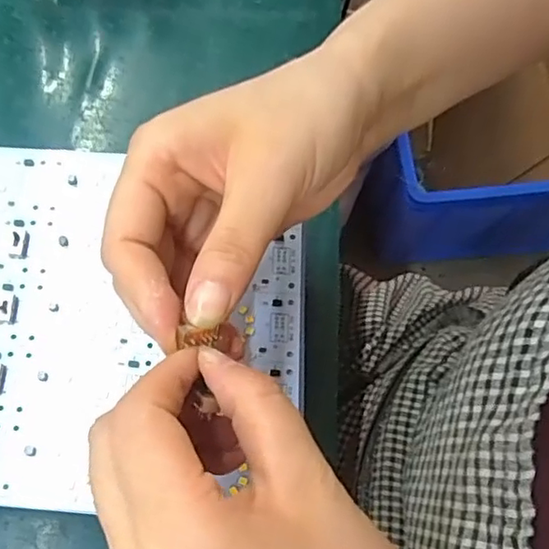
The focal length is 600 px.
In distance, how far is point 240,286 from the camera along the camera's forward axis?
193mm

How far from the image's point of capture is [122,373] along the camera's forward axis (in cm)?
24.5

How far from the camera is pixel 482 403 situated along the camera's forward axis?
22.0cm

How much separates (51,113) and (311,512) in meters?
0.338

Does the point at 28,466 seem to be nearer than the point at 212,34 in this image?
Yes

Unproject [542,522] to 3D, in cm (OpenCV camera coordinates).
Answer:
(7.6, 7.2, 17.7)

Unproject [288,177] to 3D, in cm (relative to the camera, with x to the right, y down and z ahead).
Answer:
(0.3, -3.0, 19.8)

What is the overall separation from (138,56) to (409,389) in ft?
0.939

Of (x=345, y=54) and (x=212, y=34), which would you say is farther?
(x=212, y=34)

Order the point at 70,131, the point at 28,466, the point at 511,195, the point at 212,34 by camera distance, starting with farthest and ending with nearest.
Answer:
the point at 511,195 → the point at 212,34 → the point at 70,131 → the point at 28,466

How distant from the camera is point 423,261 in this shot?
3.711ft

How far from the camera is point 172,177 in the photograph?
0.201 meters

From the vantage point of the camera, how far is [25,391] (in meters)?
0.236

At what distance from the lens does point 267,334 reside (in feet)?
0.855

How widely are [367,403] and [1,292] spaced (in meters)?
0.278

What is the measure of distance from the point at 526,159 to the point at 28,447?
0.971 m

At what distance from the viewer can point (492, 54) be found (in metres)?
0.280

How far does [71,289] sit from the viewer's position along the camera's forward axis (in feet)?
0.848

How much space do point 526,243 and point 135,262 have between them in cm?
103.7

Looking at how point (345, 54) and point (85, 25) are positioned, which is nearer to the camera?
point (345, 54)

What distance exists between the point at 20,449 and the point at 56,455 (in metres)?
0.015

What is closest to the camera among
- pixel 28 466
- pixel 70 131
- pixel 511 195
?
pixel 28 466

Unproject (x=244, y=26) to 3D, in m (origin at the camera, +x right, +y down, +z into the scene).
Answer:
(-0.024, -0.169, 0.441)
